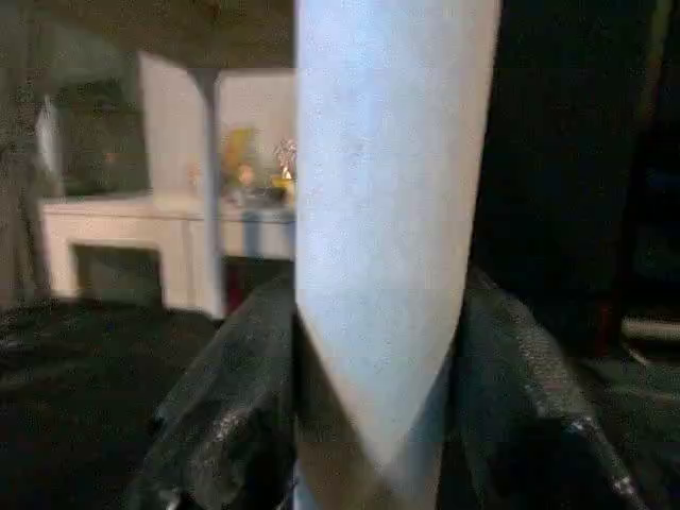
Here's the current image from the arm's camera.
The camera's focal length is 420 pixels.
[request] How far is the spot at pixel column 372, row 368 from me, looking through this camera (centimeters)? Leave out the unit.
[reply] 8.1
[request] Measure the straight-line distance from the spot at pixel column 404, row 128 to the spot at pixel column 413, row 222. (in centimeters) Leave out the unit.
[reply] 1.7
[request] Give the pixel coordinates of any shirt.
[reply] Not in frame.
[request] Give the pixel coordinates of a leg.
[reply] column 387, row 233
